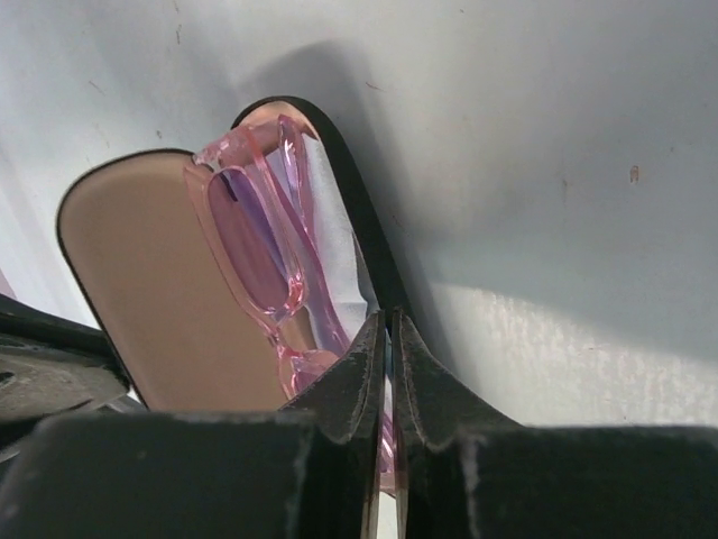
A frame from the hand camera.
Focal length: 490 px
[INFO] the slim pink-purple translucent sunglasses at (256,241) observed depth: 15 cm.
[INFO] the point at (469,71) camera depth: 12 cm.
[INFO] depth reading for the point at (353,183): 15 cm.
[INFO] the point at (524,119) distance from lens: 12 cm.
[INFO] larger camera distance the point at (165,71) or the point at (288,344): The point at (165,71).
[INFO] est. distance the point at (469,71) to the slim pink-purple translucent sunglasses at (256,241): 8 cm.
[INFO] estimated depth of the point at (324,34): 15 cm.
